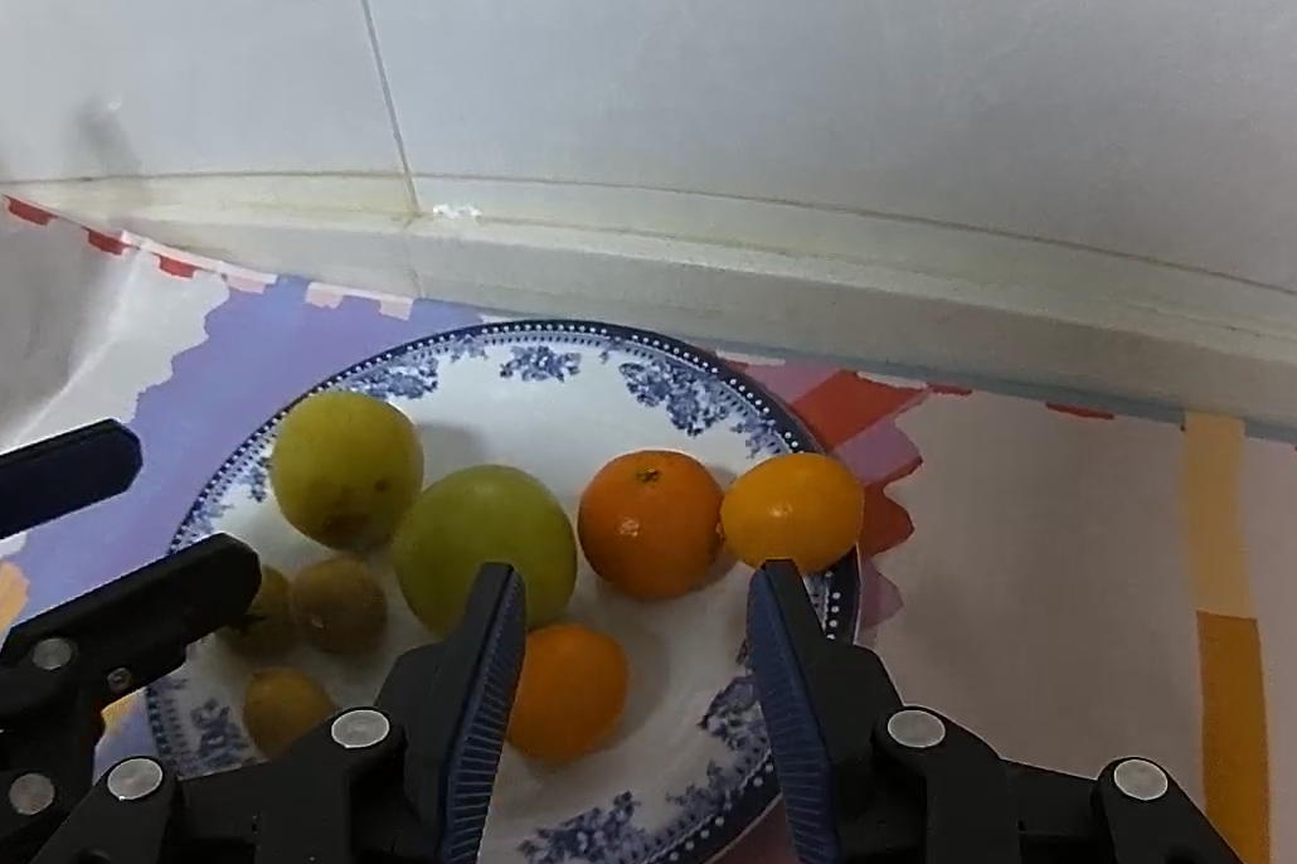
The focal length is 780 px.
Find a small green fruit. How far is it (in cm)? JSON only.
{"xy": [481, 515], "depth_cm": 18.6}
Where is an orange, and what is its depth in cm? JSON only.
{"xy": [649, 532], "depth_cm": 19.9}
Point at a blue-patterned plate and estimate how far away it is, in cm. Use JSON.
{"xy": [586, 839], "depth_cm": 15.5}
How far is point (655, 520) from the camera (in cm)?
19.9
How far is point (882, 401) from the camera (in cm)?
25.5
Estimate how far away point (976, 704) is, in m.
0.177
